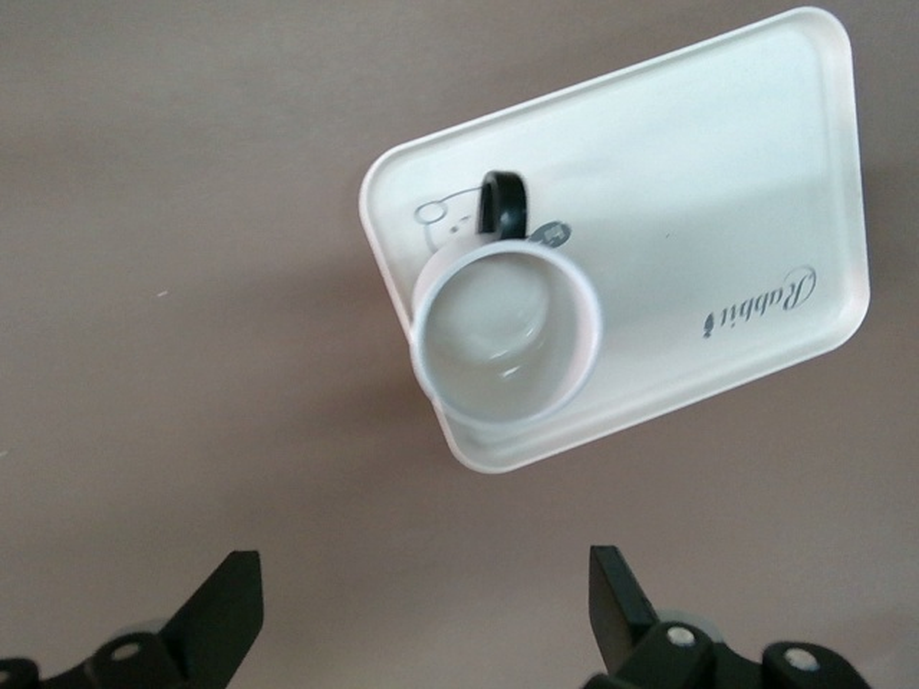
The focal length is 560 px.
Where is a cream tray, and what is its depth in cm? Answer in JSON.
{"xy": [718, 185], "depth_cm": 35.3}
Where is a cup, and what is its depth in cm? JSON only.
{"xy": [503, 332], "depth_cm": 36.2}
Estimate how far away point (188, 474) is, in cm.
36.2
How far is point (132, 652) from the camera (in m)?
0.102
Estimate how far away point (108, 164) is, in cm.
30.4
